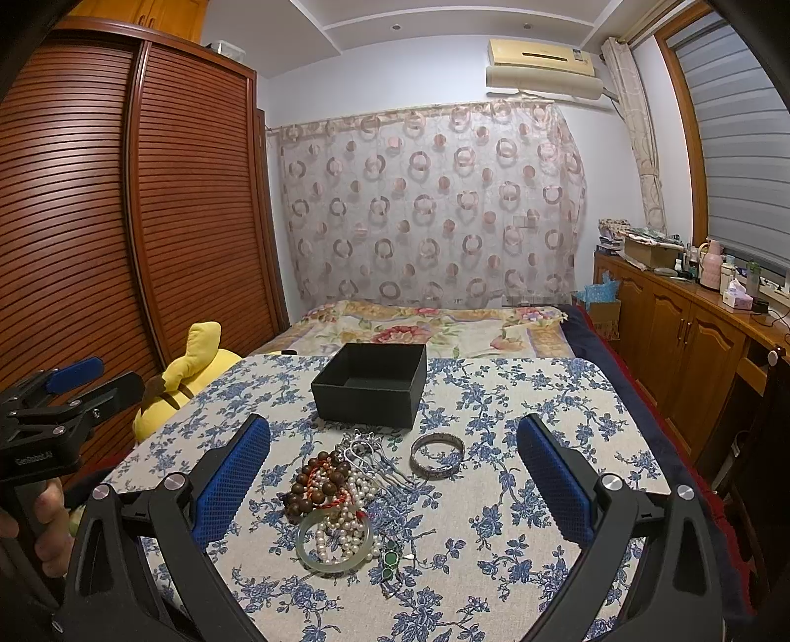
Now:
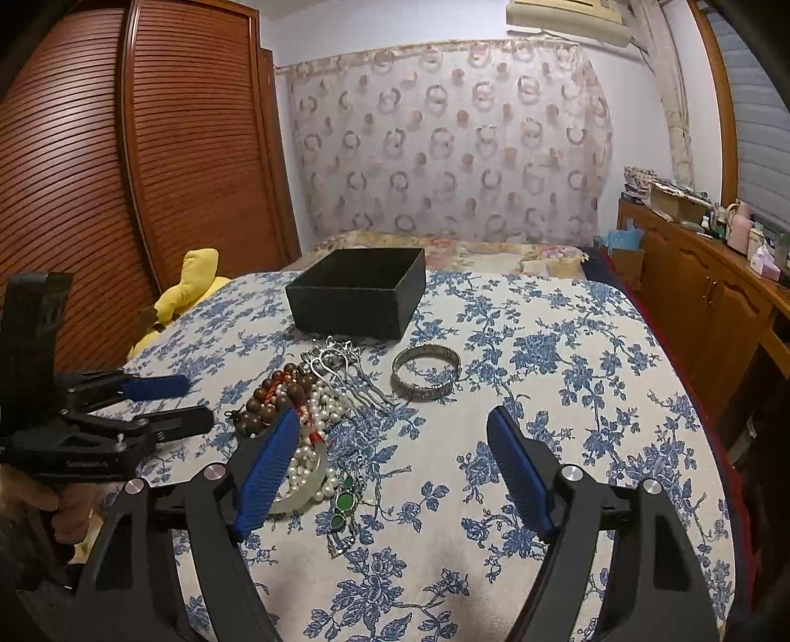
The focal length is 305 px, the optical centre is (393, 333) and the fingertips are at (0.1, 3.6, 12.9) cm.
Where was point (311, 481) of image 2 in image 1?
[363, 547]
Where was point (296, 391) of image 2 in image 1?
[339, 478]
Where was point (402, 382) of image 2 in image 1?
[419, 465]
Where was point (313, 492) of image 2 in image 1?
[365, 554]
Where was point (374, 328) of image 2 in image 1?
[390, 420]
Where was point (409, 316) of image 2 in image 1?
[416, 406]
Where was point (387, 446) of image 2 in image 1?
[415, 516]
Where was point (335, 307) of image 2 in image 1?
[356, 403]
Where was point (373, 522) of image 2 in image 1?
[413, 570]
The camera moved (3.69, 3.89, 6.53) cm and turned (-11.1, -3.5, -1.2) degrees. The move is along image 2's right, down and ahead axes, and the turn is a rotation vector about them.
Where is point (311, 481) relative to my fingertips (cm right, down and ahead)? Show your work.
Same point in image 1: (363, 547)
Lens distortion: noticeable, but triangulation still works here
Without the rotation = (363, 547) rotated by (11.1, 3.5, 1.2) degrees = (381, 467)
Parallax in x = 381 − 311 = 70 px
Pixels from centre = 381 − 393 = -12 px
Depth = (focal length × move right − pixels from centre × move ahead) / parallax = (305 × 3.69 − (-12) × 6.53) / 70 = (1125.45 − (-78.36)) / 70 = 1203.81 / 70 = 17.2 cm
Right of the camera ≈ -5.2 cm
Down from the camera ≈ 9.4 cm
From the fingertips = (right, down, depth) − fingertips = (-5.2, 9.4, 17.2) − (0.1, 3.6, 12.9) = (-5.3, 5.8, 4.3) cm
Between the fingers? no
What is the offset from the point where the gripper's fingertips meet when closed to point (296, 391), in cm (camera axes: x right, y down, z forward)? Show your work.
Same point in image 1: (339, 478)
Lens distortion: small
Without the rotation = (339, 478) rotated by (11.1, 3.5, 1.2) degrees = (359, 409)
Parallax in x = 359 − 296 = 63 px
Pixels from centre = 359 − 393 = -34 px
Depth = (focal length × move right − pixels from centre × move ahead) / parallax = (305 × 3.69 − (-34) × 6.53) / 63 = (1125.45 − (-222.02)) / 63 = 1347.47 / 63 = 21.4 cm
Right of the camera ≈ -7.1 cm
Down from the camera ≈ 4.3 cm
From the fingertips = (right, down, depth) − fingertips = (-7.1, 4.3, 21.4) − (0.1, 3.6, 12.9) = (-7.2, 0.7, 8.5) cm
Between the fingers? no
